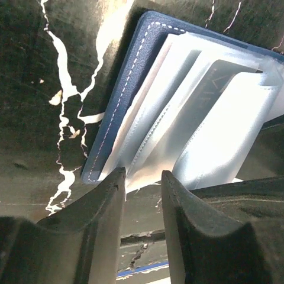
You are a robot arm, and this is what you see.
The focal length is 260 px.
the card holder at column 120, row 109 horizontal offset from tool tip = 1.1 cm to the left
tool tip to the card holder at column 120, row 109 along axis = 1.3 cm
